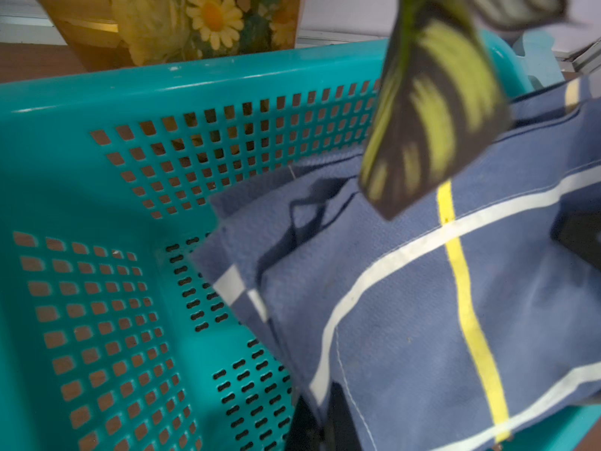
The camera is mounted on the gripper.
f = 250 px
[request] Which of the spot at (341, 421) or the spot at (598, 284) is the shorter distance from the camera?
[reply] the spot at (341, 421)
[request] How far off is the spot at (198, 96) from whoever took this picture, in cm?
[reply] 13.1cm
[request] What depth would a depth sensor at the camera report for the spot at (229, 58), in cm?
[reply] 13.3cm
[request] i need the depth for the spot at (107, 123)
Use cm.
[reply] 12.7cm
